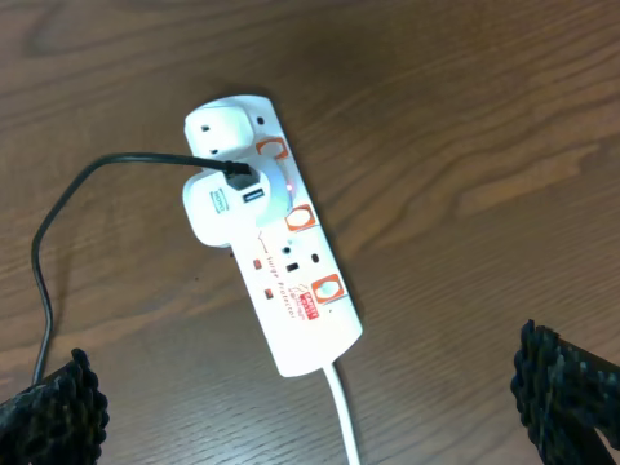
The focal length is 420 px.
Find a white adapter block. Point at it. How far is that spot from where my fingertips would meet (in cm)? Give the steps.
Where the fingertips would meet: pixel (292, 384), depth ≈ 9.5 cm
White adapter block: pixel (252, 215), depth ≈ 27.0 cm
Forward = object depth - fingertip depth = 27.0 - 9.5 = 17.5 cm
Right of the fingertips ≈ -2.6 cm
Down from the fingertips ≈ -4.5 cm
Distance = √(forward² + right² + down²) = √(17.5² + (-2.6)² + (-4.5)²) = 18.3 cm
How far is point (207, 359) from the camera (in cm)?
31.8
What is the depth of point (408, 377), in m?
0.311
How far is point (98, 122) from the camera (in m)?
0.344
